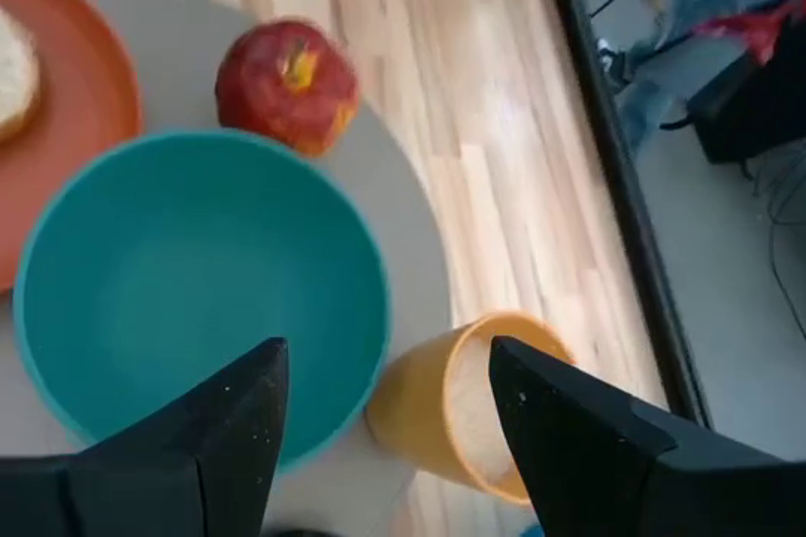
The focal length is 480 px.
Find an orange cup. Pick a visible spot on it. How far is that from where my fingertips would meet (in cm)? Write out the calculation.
Where the fingertips would meet: at (397, 353), depth ~ 10.9 cm
Orange cup: at (464, 402), depth ~ 21.8 cm
Ahead = object depth - fingertip depth = 21.8 - 10.9 = 10.9 cm
Right of the fingertips ~ 4.1 cm
Down from the fingertips ~ 4.1 cm
Straight-line distance = sqrt(ahead**2 + right**2 + down**2) = sqrt(10.9**2 + 4.1**2 + 4.1**2) = 12.3 cm
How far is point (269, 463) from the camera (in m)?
0.089
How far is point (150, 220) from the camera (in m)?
0.225
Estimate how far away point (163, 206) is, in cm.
22.4
